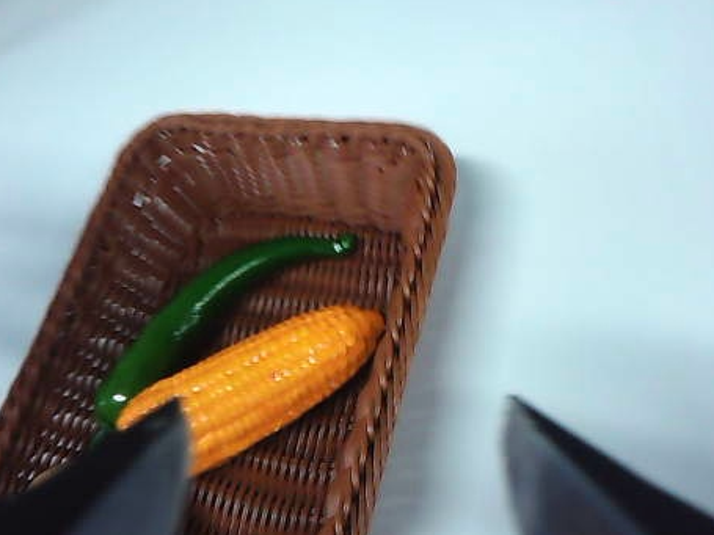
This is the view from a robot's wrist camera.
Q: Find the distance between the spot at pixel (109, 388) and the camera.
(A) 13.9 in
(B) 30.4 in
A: A
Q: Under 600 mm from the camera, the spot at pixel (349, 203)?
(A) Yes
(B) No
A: A
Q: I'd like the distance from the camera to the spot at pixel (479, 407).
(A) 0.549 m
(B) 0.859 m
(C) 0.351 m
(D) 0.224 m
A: C
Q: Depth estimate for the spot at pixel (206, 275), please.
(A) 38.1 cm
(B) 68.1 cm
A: A
